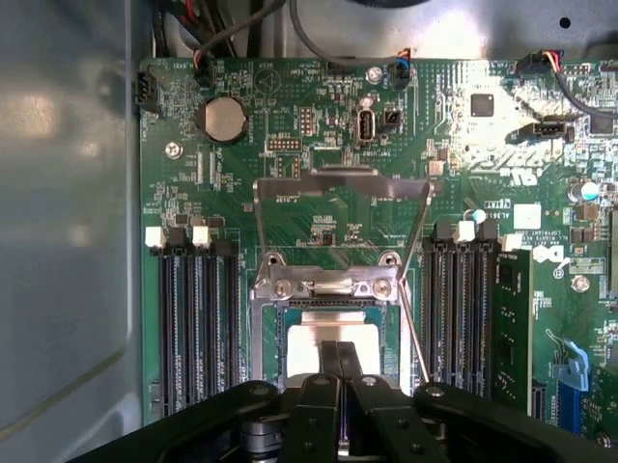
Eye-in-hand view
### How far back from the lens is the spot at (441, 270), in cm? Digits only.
18.0

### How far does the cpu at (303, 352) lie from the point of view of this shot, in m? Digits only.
0.175

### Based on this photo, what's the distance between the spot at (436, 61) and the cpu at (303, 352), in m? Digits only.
0.152

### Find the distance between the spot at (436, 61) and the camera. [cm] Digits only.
18.1

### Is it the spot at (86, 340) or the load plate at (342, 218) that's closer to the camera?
spot at (86, 340)

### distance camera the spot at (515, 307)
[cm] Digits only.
16.1

